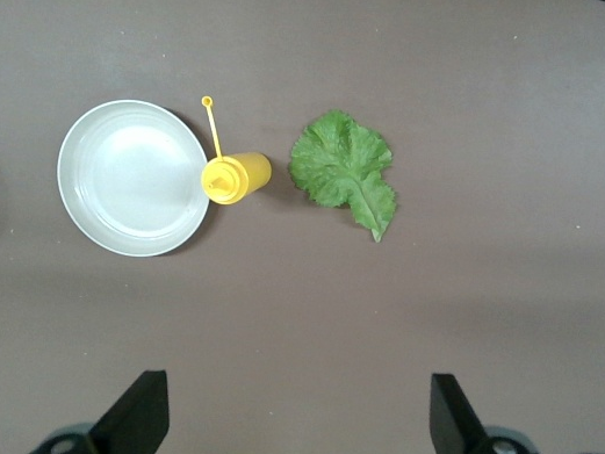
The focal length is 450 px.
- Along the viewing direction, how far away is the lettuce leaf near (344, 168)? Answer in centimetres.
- From where the picture was taken, the lettuce leaf near (344, 168) is about 55.8 cm away.
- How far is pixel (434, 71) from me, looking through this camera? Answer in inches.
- Pixel (434, 71) is at a depth of 21.2 in.
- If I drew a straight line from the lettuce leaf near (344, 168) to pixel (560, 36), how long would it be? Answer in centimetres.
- The vector from the lettuce leaf near (344, 168) to pixel (560, 36) has a length of 30.4 cm.
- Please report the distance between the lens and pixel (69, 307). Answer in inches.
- From where the picture was taken, pixel (69, 307) is about 25.7 in away.
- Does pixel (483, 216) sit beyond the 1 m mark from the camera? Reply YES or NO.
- NO
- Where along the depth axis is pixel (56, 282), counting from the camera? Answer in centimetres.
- Seen from the camera, pixel (56, 282) lies at a depth of 64.8 cm.
